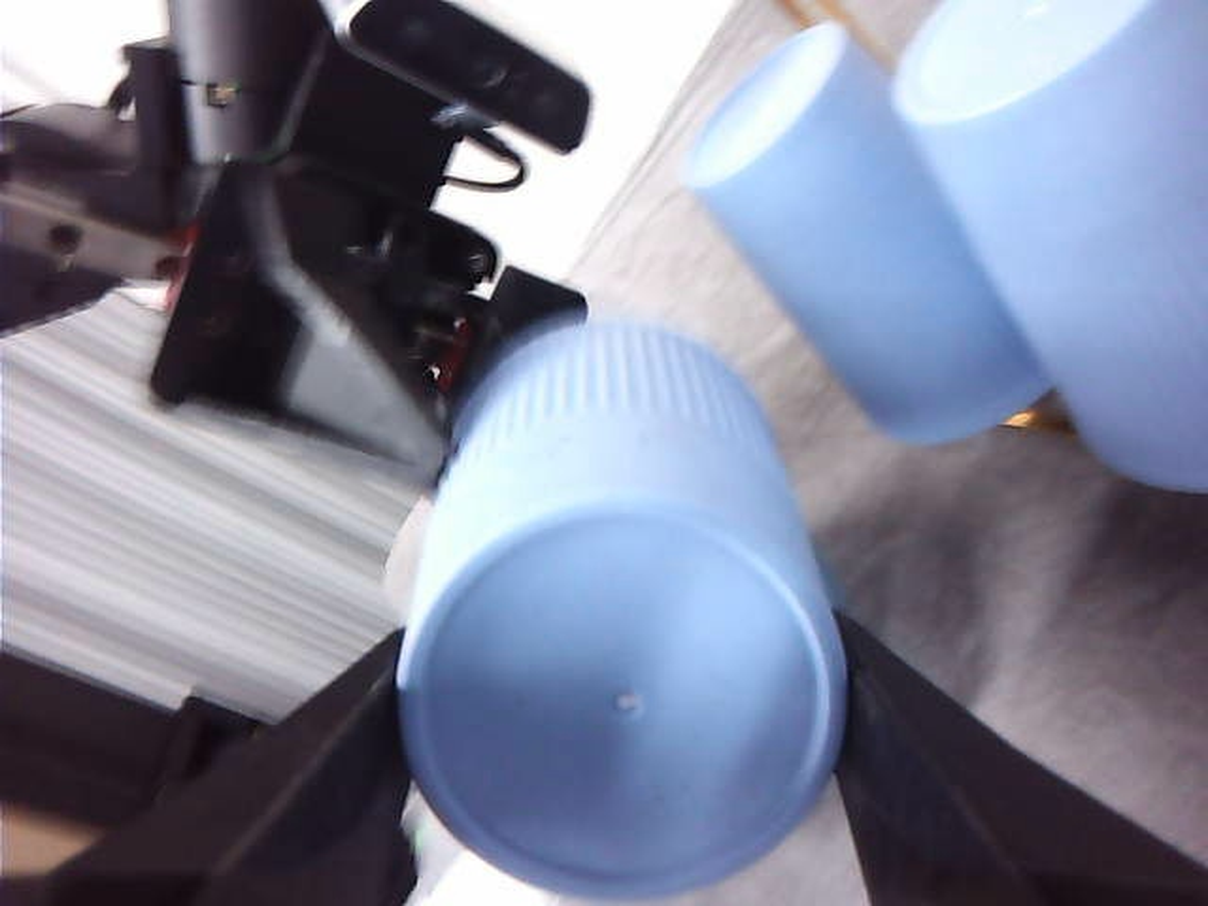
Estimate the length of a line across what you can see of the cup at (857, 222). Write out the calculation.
True size ≈ 12.6 cm
Opposite edges: (748, 78), (1005, 417)
Size in pixels = sqrt((1005 - 748)^2 + (417 - 78)^2) = 425 px
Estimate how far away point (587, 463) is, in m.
0.11
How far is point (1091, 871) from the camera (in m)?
0.07
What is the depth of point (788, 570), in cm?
10.2
